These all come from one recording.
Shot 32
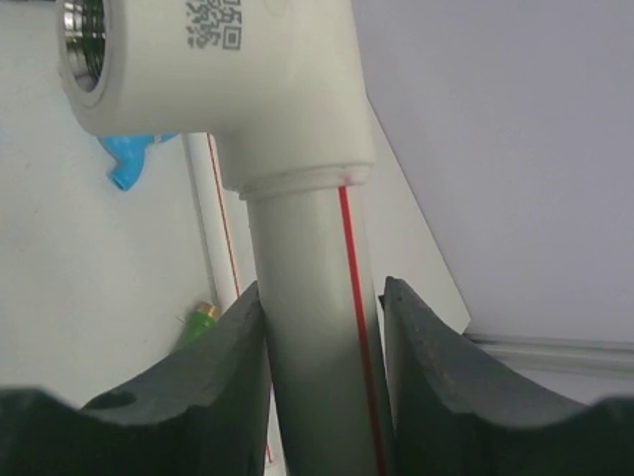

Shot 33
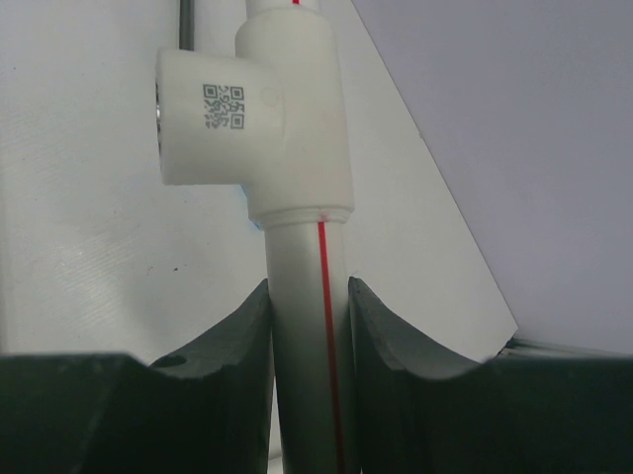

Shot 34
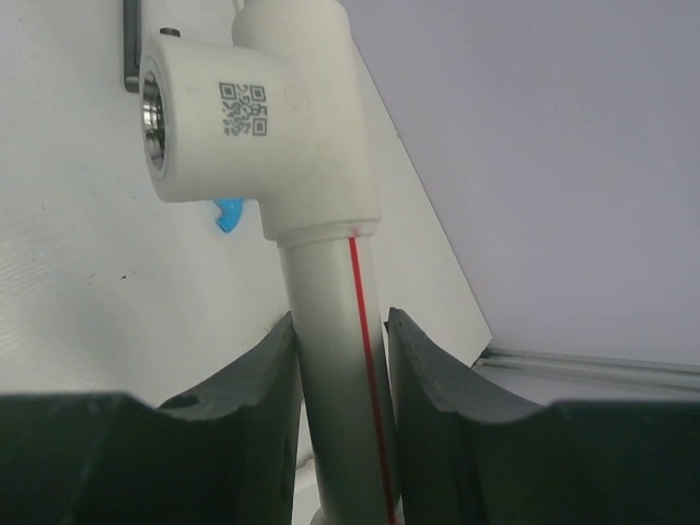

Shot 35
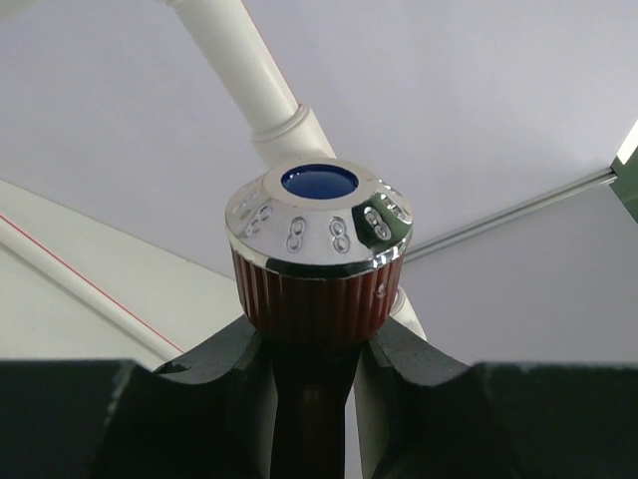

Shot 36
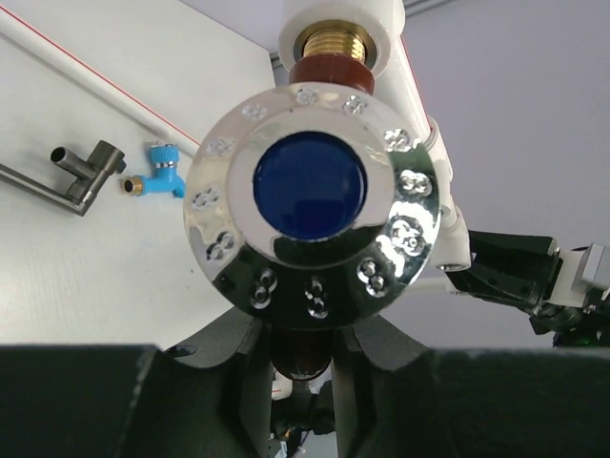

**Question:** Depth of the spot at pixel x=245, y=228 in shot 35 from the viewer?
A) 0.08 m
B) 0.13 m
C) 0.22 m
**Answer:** A

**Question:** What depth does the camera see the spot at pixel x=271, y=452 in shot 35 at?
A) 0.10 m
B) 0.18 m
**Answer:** A

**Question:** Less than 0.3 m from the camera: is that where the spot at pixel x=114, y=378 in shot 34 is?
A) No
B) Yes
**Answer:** A

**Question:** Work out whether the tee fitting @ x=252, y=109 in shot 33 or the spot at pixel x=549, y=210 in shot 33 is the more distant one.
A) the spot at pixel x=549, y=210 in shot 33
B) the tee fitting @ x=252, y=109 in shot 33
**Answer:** A

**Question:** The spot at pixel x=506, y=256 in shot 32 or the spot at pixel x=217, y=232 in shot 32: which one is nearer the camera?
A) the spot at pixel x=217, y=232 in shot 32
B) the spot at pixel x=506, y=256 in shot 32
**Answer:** A

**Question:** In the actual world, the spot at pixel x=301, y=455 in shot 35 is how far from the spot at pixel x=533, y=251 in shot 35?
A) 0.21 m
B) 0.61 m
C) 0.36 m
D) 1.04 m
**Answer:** D

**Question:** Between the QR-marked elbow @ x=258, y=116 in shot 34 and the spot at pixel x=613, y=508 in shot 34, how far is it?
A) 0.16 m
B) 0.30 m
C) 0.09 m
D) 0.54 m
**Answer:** C

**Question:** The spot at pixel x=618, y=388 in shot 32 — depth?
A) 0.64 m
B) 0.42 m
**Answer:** A

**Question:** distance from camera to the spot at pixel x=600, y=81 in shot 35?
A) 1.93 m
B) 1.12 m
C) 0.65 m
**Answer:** C

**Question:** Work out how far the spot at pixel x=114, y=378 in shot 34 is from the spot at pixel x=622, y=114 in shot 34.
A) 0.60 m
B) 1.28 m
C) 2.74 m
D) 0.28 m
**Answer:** A

